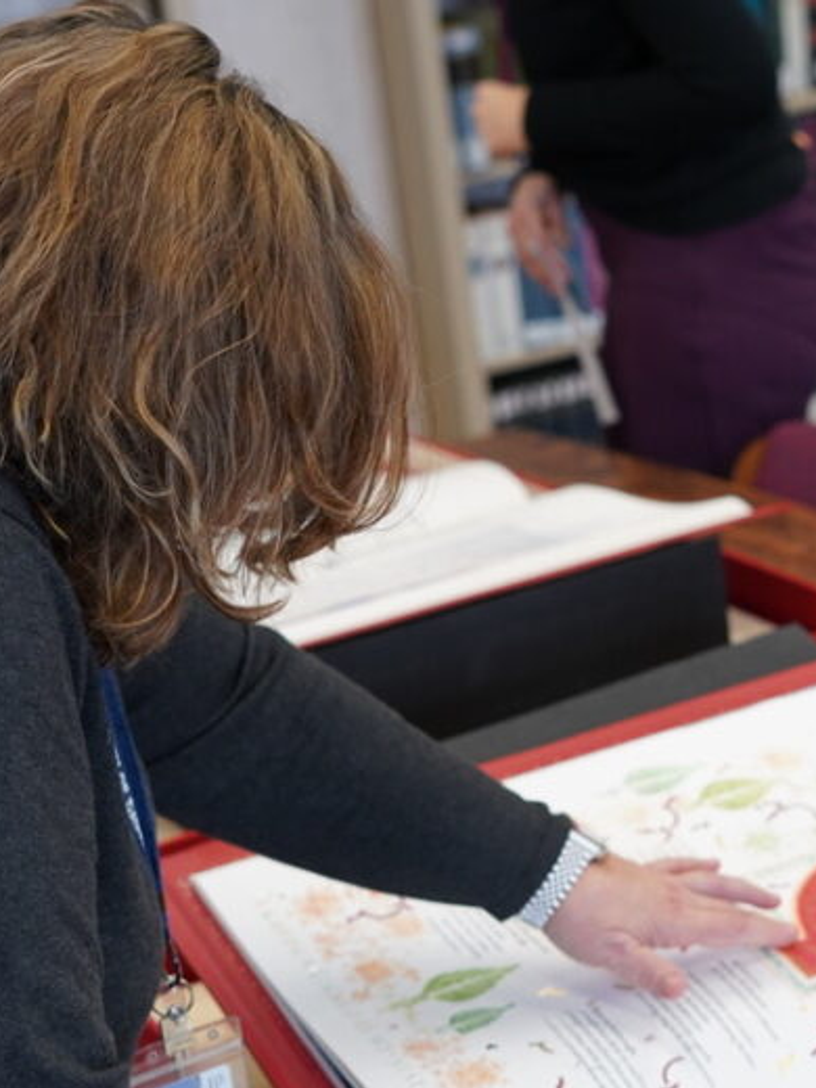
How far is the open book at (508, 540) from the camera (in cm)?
179.2
